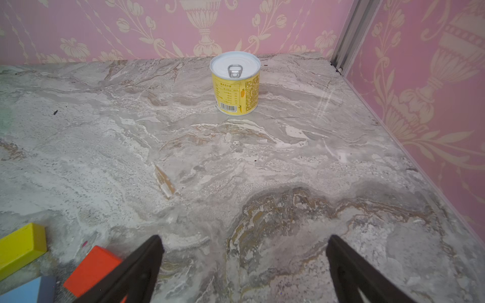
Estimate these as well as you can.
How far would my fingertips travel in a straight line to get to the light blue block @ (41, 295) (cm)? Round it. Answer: 17
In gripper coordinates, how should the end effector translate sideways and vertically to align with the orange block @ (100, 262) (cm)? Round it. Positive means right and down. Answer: [-12, 5]
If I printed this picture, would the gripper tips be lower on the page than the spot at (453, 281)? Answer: no
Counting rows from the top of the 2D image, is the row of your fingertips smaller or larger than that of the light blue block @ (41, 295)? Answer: smaller
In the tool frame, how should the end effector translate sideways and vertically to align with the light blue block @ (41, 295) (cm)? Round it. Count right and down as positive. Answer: [-15, 6]
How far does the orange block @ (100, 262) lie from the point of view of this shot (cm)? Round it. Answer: 14
